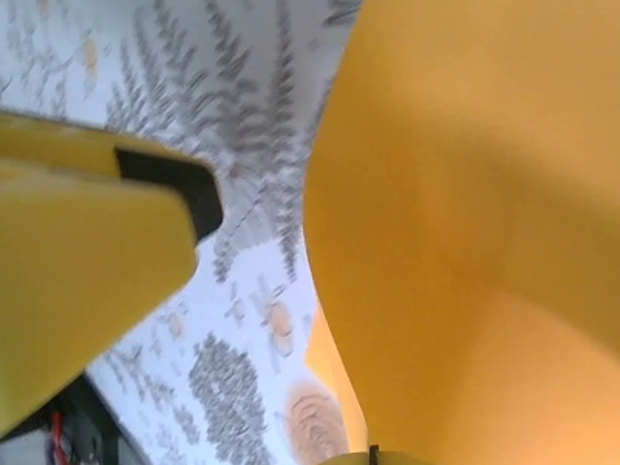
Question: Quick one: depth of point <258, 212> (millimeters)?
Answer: Estimated at 190 mm.

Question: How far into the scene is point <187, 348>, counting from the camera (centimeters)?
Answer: It's roughly 25.3 cm from the lens.

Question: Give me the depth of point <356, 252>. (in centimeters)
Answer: Its depth is about 15.6 cm.

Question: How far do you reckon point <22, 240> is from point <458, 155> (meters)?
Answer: 0.082 m or so.

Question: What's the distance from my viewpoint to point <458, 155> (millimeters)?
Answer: Maybe 124 mm.

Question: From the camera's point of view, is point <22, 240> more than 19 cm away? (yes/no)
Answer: No.

